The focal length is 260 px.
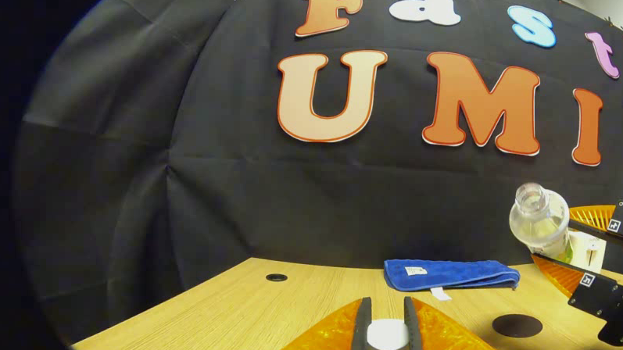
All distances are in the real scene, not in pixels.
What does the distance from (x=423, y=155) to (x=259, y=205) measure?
19.68 inches

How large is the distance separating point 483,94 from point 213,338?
89.2 centimetres

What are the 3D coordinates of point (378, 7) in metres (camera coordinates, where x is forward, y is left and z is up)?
(0.681, -0.173, 0.684)

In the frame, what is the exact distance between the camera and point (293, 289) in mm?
532

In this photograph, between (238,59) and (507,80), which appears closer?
(507,80)

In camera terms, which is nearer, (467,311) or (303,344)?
(303,344)

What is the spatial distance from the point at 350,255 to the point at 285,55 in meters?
0.74

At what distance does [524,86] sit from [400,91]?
0.40 metres

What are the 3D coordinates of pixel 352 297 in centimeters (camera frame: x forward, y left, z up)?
(48.8, -7.5, -30.6)

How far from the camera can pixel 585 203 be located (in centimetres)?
42.3

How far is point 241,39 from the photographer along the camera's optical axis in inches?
29.17

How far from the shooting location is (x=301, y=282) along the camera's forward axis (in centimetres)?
57.8

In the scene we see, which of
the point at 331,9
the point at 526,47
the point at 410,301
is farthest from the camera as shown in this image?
the point at 331,9

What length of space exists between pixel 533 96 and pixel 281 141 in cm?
78.3

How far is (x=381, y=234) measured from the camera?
0.67m

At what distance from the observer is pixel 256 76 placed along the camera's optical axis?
74.9 cm

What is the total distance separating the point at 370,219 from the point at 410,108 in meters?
0.37

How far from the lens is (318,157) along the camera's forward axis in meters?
0.71

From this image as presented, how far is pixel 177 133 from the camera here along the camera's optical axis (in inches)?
27.62

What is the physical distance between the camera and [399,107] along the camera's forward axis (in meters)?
0.65

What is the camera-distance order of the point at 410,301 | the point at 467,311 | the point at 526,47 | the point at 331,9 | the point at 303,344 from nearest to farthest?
the point at 303,344
the point at 410,301
the point at 467,311
the point at 526,47
the point at 331,9

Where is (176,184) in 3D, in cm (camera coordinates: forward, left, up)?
(69.9, 42.8, -2.2)
